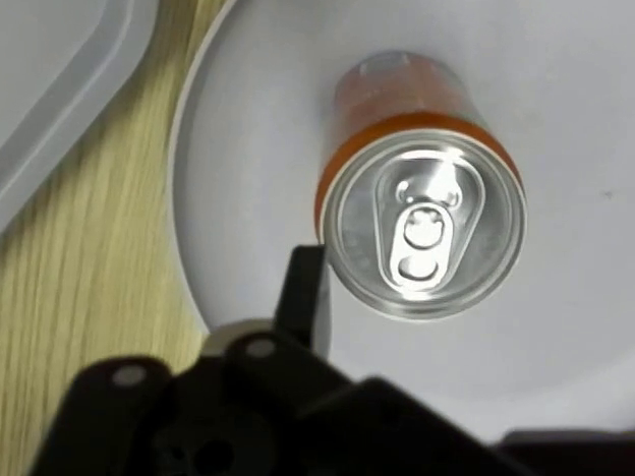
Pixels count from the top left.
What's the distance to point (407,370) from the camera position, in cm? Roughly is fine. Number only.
33
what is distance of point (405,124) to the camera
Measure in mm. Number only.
184
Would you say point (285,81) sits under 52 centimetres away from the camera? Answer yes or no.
yes
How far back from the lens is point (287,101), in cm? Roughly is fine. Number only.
28
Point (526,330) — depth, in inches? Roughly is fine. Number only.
13
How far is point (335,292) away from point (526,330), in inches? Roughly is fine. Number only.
3
